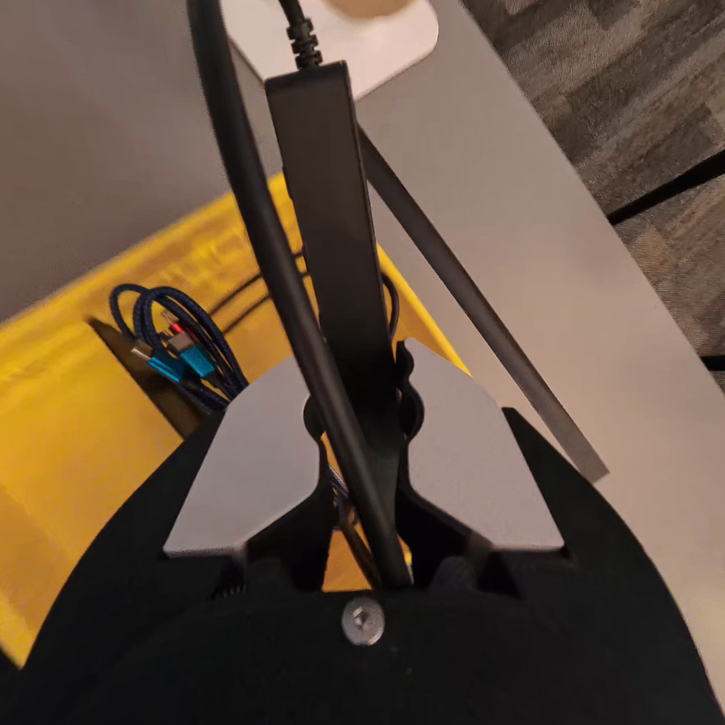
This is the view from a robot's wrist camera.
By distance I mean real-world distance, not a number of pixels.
**Work out how far the point at column 488, row 591 is from the point at column 31, row 209. Tell me briefly.**
Around 357 mm, point to point.

**Guess how far the point at column 490, row 349 is from the lens. Tell me briefly.**
Looks like 325 mm.

**Estimate depth: the point at column 488, row 591. Answer in a sentence.**
That's 65 mm.

